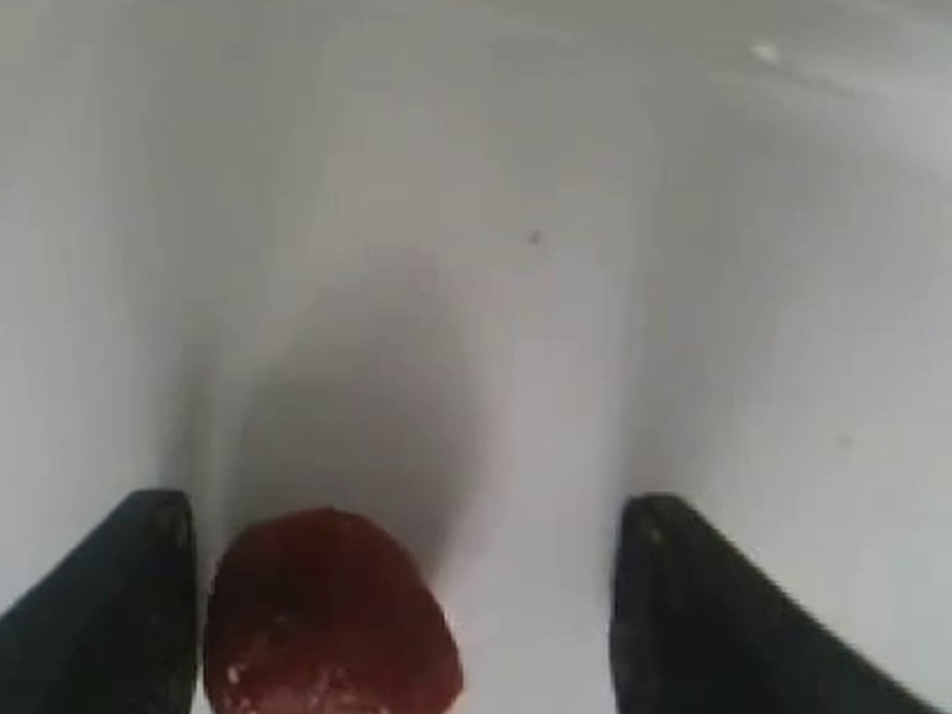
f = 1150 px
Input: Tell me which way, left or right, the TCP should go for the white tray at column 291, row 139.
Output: left
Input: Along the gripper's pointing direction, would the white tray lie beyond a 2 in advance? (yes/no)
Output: no
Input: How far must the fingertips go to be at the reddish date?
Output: approximately 0.5 in
